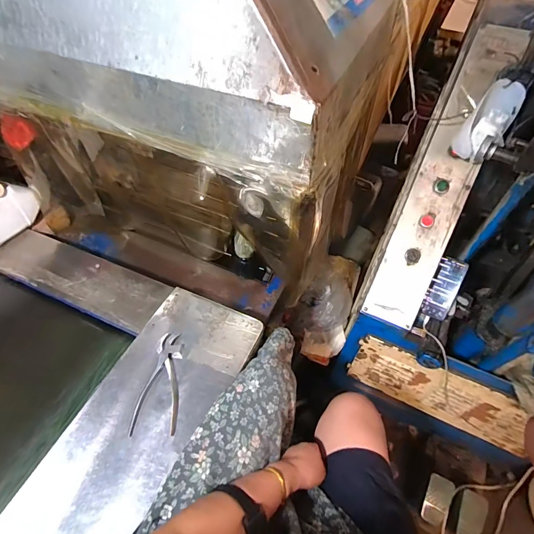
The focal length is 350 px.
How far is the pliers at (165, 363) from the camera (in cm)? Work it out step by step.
Edge pixels: (179, 334), (129, 436)
True span across the line of sight: about 21.3 cm
Apparent span = sqrt((179 - 129)^2 + (436 - 334)^2) = 114 px
Depth = focal length * true span / apparent span = 350 * 21.3 / 114 = 65.4 cm
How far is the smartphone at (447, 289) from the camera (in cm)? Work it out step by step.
Edge pixels: (455, 260), (431, 318)
True span across the line of sight: about 16.2 cm
Apparent span = sqrt((455 - 431)^2 + (318 - 260)^2) = 63 px
Depth = focal length * true span / apparent span = 350 * 16.2 / 63 = 90.0 cm
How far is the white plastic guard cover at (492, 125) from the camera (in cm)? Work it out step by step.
Edge pixels: (519, 81), (466, 160)
True span across the line of sight: about 20.5 cm
Apparent span = sqrt((519 - 466)^2 + (160 - 81)^2) = 95 px
Depth = focal length * true span / apparent span = 350 * 20.5 / 95 = 75.5 cm
